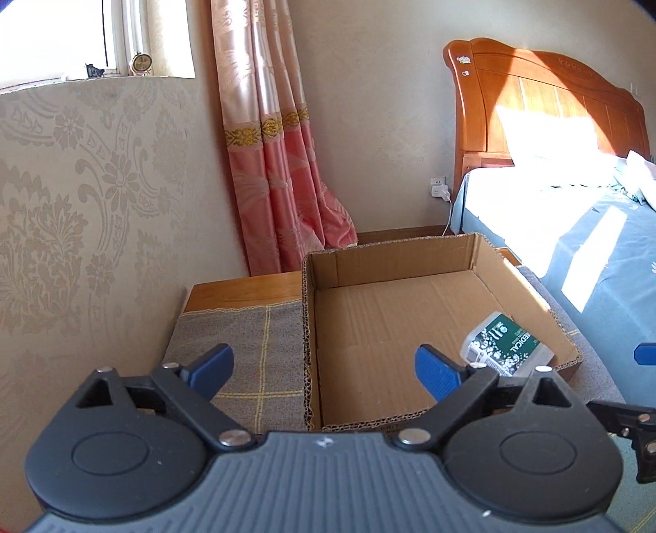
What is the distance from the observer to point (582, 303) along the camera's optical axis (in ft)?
1.950

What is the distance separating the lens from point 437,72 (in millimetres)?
1131

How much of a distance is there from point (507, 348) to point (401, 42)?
4.567 feet

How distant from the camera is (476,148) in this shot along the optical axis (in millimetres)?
1163

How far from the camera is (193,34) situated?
1.661ft

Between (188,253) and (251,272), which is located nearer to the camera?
(188,253)

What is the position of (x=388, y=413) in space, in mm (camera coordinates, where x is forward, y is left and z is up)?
(264, -60, -130)

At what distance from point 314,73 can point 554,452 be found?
1.412m

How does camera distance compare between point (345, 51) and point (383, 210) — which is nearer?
point (345, 51)

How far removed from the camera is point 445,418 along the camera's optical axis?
66mm

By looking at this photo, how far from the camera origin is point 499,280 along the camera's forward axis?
359 millimetres

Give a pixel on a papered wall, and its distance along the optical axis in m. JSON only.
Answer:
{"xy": [82, 205], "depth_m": 0.236}

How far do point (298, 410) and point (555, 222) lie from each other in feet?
3.135

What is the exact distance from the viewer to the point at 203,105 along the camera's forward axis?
2.029 ft

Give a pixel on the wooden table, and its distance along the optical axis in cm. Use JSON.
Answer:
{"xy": [242, 287], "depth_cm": 47.5}

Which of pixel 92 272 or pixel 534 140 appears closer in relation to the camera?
pixel 92 272

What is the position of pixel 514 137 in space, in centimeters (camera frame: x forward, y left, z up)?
(108.4, -86.3, 62.8)

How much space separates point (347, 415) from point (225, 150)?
2.595ft

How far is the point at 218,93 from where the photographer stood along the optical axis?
2.341ft

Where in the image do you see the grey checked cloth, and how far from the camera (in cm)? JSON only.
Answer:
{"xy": [242, 340], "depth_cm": 37.2}
